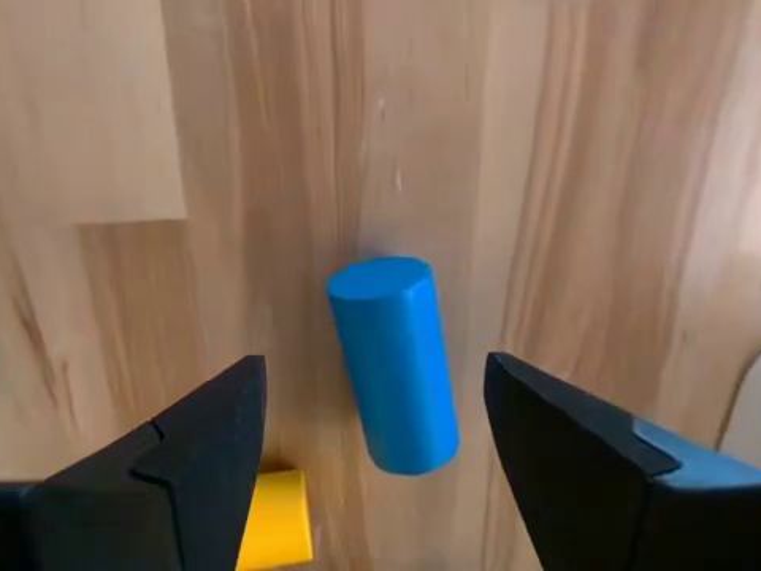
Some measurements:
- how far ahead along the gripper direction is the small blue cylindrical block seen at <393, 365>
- 3.1 cm
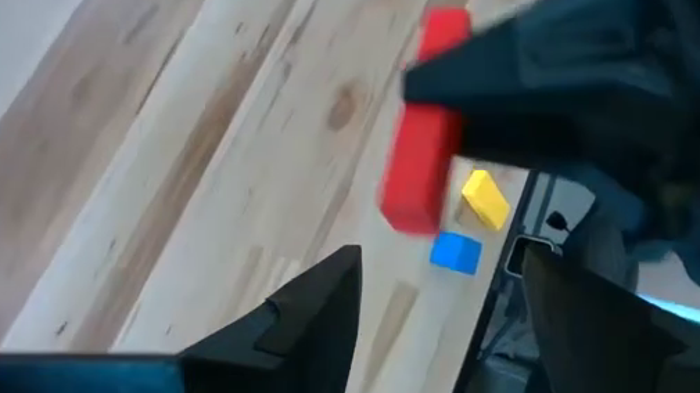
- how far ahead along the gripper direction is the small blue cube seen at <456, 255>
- 24.9 cm
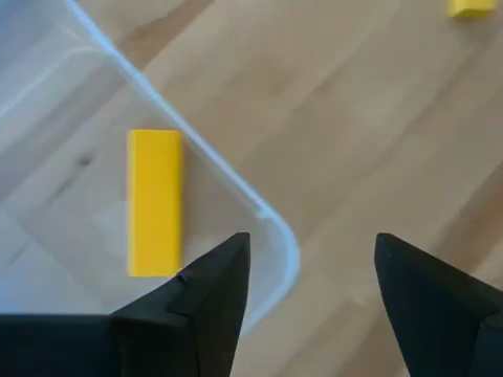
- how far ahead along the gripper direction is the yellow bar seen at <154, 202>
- 9.5 cm
